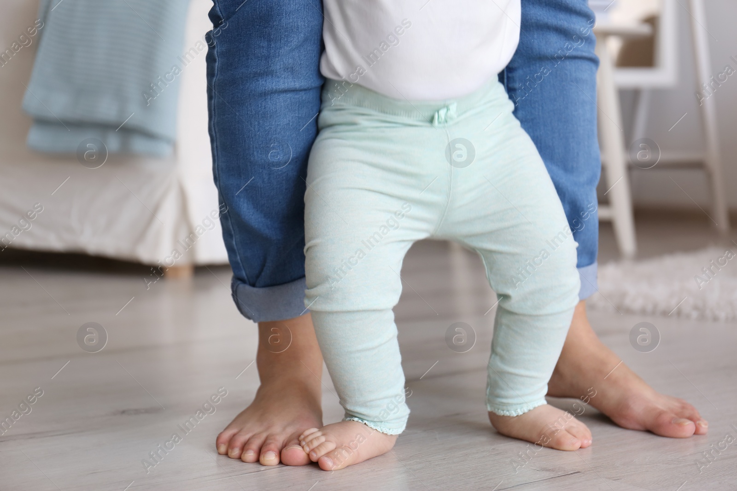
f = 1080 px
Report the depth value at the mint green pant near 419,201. 107.1 cm
